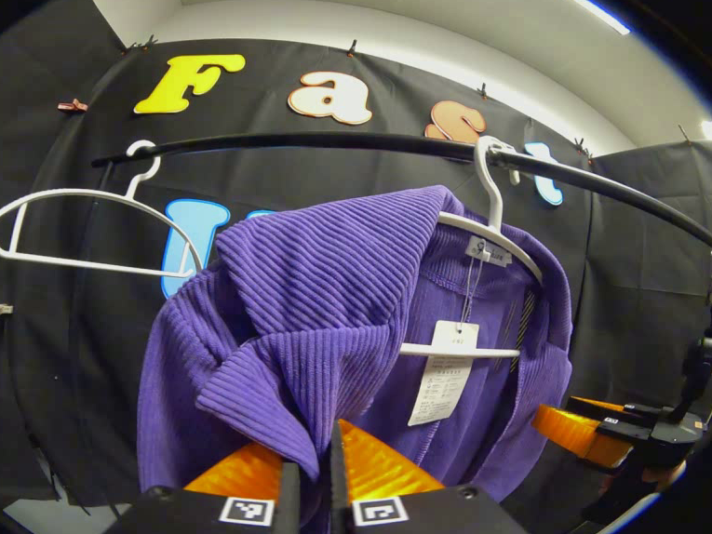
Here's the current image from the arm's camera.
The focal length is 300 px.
State how much farther from the camera the spot at (191,72) is than the spot at (460,394). (Unit: cm)
42.7 cm

Quick one: depth of the spot at (180,78) (cm)?
60.7 cm

please estimate depth for the spot at (84,153)
(Unit: cm)
51.5 cm

Estimate the distance that separates the spot at (460,394) and the spot at (84,153). (Unit: cm)
101.6 cm

Depth to the spot at (293,490), please. (Unit: cm)
6.0 cm

What is the direct line distance between the spot at (293,490) and the spot at (180,78) (cm)?
103.6 cm

